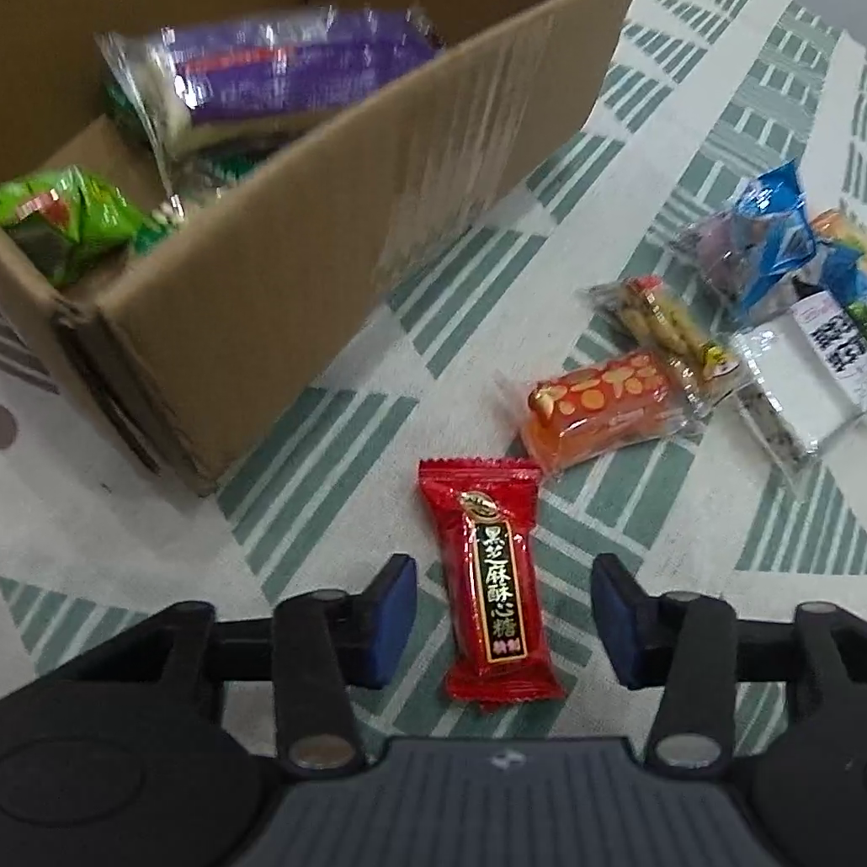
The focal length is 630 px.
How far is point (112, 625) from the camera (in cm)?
13.4
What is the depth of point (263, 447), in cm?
16.4
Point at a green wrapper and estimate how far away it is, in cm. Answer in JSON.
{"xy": [65, 220], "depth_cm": 14.2}
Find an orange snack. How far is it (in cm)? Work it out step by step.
Position in the image: (621, 401)
Edges: (586, 367), (613, 450)
Apparent size = √((613 - 586)² + (450 - 367)²) = 87 px
Actual size ≈ 2.5 cm
Distance = focal length × actual size / apparent size = 630 × 2.5 / 87 = 18.1 cm
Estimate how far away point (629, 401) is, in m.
0.180
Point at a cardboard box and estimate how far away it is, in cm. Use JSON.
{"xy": [191, 345], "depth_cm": 9.4}
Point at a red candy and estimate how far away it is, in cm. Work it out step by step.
Position in the image: (481, 501)
Edges: (478, 459), (503, 705)
Apparent size = √((503 - 478)² + (705 - 459)²) = 247 px
Actual size ≈ 6.5 cm
Distance = focal length × actual size / apparent size = 630 × 6.5 / 247 = 16.6 cm
